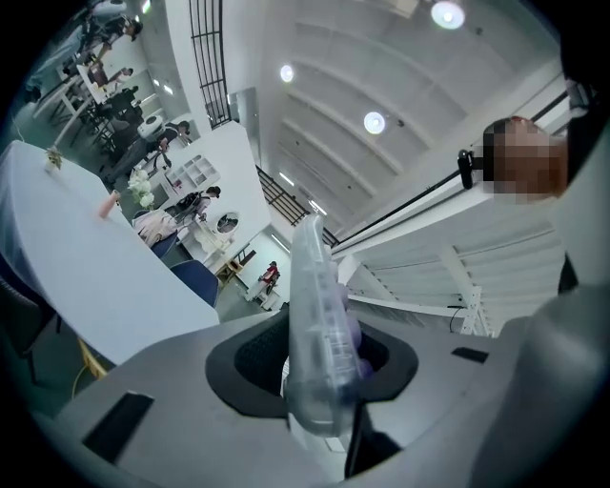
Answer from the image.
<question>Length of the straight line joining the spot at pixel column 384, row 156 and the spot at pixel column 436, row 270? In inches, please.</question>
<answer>165.3 inches</answer>
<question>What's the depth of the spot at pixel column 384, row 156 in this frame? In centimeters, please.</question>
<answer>413.5 centimeters</answer>
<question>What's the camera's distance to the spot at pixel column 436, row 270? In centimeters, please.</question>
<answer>166.5 centimeters</answer>
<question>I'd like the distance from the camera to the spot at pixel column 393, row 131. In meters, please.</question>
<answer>3.361 meters</answer>
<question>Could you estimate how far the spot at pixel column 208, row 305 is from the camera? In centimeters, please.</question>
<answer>75.6 centimeters</answer>
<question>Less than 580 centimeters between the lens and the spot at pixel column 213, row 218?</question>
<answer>Yes</answer>
